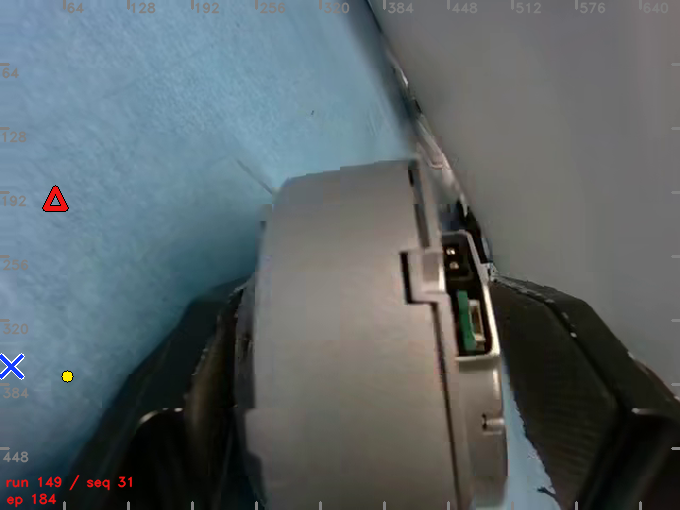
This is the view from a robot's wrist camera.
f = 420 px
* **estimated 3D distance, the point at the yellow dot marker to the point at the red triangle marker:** 3 cm.
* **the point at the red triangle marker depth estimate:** 7 cm.
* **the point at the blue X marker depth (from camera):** 6 cm.
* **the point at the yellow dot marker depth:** 7 cm.
